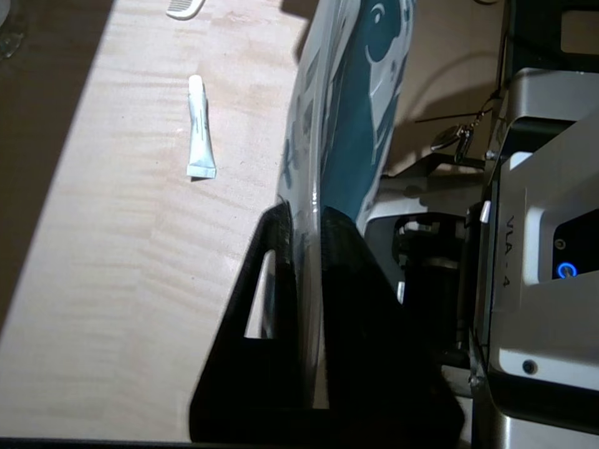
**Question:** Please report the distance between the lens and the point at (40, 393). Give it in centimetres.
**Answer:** 23

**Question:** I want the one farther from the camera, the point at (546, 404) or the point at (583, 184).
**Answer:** point at (546, 404)

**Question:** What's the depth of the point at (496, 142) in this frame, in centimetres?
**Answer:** 42

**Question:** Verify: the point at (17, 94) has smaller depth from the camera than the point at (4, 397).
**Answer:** No

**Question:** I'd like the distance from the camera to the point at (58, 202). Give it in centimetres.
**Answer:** 26

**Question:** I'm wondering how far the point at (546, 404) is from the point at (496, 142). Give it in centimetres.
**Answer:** 24

